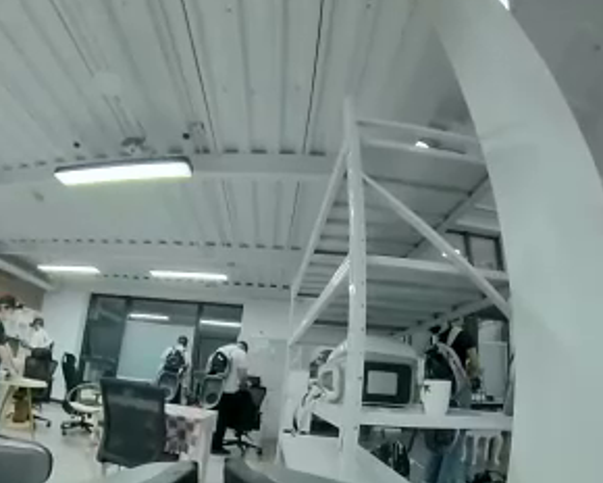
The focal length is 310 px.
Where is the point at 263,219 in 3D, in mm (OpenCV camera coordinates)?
(-441, -261, 3726)

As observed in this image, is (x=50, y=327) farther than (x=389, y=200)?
Yes

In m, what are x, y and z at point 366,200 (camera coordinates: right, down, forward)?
(0.283, -0.176, 1.422)

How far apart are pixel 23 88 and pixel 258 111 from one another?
1771 mm

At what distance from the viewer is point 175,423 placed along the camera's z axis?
1891 mm

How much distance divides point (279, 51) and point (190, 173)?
1.053m

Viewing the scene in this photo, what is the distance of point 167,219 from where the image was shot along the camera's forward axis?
3.680m

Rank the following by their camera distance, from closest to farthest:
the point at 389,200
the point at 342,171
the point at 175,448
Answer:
the point at 389,200, the point at 342,171, the point at 175,448

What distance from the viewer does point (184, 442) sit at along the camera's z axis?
6.101 feet

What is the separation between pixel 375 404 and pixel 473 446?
10.327 feet

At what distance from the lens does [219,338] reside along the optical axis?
4.511m

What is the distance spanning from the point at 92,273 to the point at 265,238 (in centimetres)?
298.0

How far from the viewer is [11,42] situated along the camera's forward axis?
4.506 feet

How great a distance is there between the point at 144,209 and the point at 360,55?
9.180ft

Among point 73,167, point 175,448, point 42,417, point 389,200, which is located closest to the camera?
point 389,200

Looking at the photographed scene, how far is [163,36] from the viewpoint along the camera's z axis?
1.653 m

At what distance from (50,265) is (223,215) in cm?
321.8

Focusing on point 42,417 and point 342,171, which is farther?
point 42,417

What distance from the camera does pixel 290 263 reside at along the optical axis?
450.4cm

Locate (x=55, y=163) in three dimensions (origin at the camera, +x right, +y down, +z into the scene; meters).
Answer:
(-2.366, -0.907, 2.535)

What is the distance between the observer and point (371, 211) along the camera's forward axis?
1501 mm

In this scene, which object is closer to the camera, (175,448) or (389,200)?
(389,200)

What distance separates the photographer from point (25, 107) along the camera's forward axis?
1860 millimetres
